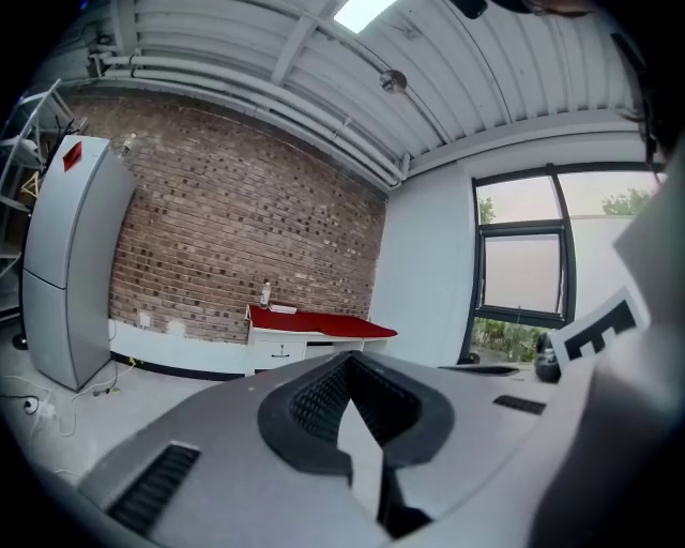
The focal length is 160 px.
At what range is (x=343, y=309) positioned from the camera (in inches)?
73.31

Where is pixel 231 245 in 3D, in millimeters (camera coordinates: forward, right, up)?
(1193, -952, 243)

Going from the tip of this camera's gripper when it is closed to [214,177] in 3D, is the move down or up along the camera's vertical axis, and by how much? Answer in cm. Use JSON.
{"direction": "up", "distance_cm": 89.4}

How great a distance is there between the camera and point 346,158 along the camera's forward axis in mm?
1657

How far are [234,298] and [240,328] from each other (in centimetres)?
27.5

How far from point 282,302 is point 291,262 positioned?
0.389m

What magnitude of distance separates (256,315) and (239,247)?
2.054 feet

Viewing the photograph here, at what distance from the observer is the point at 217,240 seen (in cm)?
112.4

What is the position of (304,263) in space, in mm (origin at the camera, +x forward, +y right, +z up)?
(1577, -399, 106)

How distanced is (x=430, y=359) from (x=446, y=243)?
1.141 meters

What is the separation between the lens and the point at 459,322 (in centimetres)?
122.9

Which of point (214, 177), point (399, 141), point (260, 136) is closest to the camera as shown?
point (214, 177)

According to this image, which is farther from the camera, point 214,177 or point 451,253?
point 451,253

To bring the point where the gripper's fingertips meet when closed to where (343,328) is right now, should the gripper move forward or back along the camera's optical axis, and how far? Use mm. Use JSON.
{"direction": "forward", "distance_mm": 1130}

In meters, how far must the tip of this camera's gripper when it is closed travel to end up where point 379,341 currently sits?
1.511

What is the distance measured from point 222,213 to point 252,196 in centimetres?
30.3

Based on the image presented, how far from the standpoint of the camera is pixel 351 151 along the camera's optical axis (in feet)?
4.953

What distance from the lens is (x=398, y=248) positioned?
6.315ft

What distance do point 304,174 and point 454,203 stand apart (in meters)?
1.601

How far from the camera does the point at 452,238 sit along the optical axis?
4.625 feet

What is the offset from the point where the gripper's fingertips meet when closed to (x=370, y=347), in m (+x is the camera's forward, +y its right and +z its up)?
(1.317, 0.237, -0.630)

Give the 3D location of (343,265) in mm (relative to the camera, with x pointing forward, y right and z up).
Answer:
(1838, -18, 97)

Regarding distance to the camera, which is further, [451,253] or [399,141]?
[399,141]

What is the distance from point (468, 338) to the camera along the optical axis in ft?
4.233

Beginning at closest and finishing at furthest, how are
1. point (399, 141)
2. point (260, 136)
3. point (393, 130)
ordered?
point (260, 136) < point (393, 130) < point (399, 141)

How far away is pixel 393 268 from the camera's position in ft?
6.349

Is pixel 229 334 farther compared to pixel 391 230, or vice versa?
pixel 391 230
